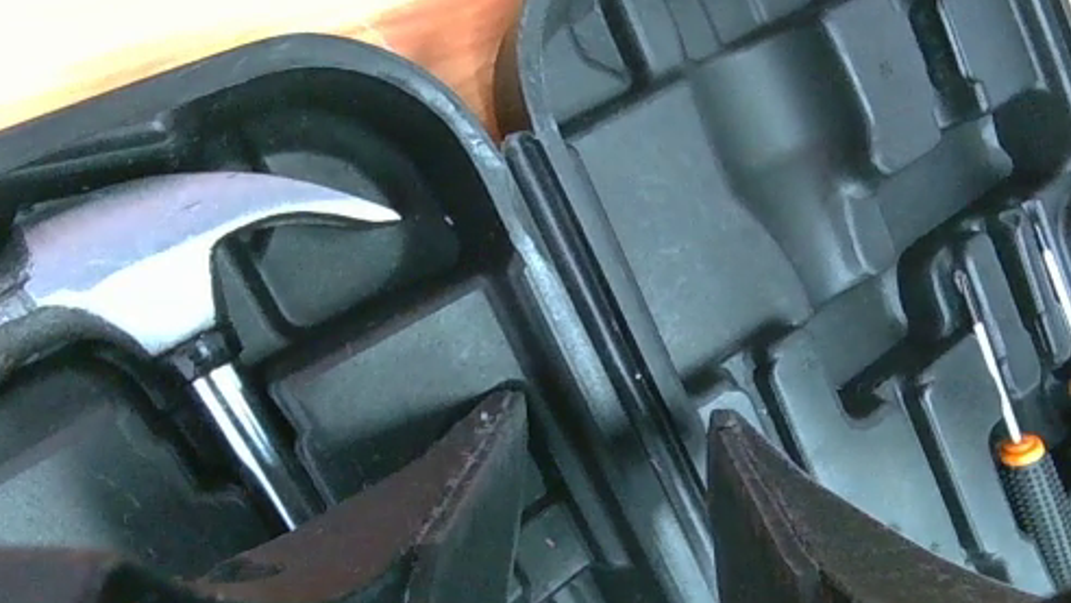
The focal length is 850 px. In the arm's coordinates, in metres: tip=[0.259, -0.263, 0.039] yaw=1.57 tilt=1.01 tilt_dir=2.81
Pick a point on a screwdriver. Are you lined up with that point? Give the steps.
Screwdriver: pixel (1032, 488)
Where the gripper would land if it went straight down: (608, 417)
Offset right in the image ≈ 0.122 m
Offset up in the image ≈ -0.019 m
Image right, in the arm's axes = (cos(yaw), sin(yaw)) = (cos(1.57), sin(1.57)) = (0.001, 1.000)
Image up, in the arm's axes = (-sin(yaw), cos(yaw)) = (-1.000, 0.001)
Move = offset right × image right + offset up × image up = 0.122 × (0.001, 1.000) + (-0.019) × (-1.000, 0.001) = (0.019, 0.122) m
Target = tip + move = (0.259, -0.263) + (0.019, 0.122) = (0.278, -0.141) m
Length of the move = √(0.019² + 0.122²) = 0.123 m
Lined up (within 0.02 m)? 0.123 ≥ 0.02, so no
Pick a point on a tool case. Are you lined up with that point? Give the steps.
Tool case: pixel (791, 85)
Where the gripper would land if it went straight down: (608, 417)
Offset right in the image ≈ 0.050 m
Offset up in the image ≈ 0.072 m
Image right, in the arm's axes = (cos(yaw), sin(yaw)) = (cos(1.57), sin(1.57)) = (0.001, 1.000)
Image up, in the arm's axes = (-sin(yaw), cos(yaw)) = (-1.000, 0.001)
Move = offset right × image right + offset up × image up = 0.050 × (0.001, 1.000) + 0.072 × (-1.000, 0.001) = (-0.072, 0.050) m
Target = tip + move = (0.259, -0.263) + (-0.072, 0.050) = (0.187, -0.213) m
Length of the move = √((-0.072)² + 0.050²) = 0.088 m
Lined up (within 0.02 m)? 0.088 ≥ 0.02, so no
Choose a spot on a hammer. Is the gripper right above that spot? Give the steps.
Hammer: pixel (114, 271)
Where the gripper would land if it went straight down: (608, 417)
Offset right in the image ≈ -0.078 m
Offset up in the image ≈ 0.021 m
Image right, in the arm's axes = (cos(yaw), sin(yaw)) = (cos(1.57), sin(1.57)) = (0.001, 1.000)
Image up, in the arm's axes = (-sin(yaw), cos(yaw)) = (-1.000, 0.001)
Move = offset right × image right + offset up × image up = -0.078 × (0.001, 1.000) + 0.021 × (-1.000, 0.001) = (-0.021, -0.078) m
Target = tip + move = (0.259, -0.263) + (-0.021, -0.078) = (0.238, -0.341) m
Length of the move = √((-0.021)² + (-0.078)²) = 0.081 m
Lined up (within 0.02 m)? 0.081 ≥ 0.02, so no
